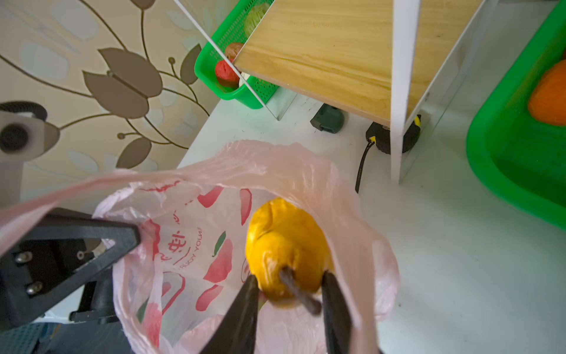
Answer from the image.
[INFO] the bag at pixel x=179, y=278 left-right relation to gripper: left
[INFO] the green basket at pixel x=516, y=148 L-R distance from jaws (inches; count right as positive): 11.7
[INFO] the bag forward separation from the fingertips along the tool axis (inches): 2.7
